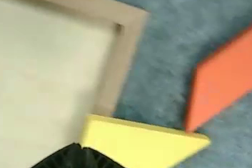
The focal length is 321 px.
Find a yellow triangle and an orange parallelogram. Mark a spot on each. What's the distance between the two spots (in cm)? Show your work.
Yellow triangle: at (143, 147), depth ≈ 16.6 cm
Orange parallelogram: at (234, 68), depth ≈ 16.0 cm
Gap in the image plane ≈ 5.9 cm
Depth gap = 16.6 - 16.0 = 0.6 cm
Straight-line distance = √(gap in the image plane² + depth gap²) = √(5.9² + 0.6²) = 5.9 cm
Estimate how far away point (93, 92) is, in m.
0.171
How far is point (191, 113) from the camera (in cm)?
16.5
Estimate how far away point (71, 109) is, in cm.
17.3
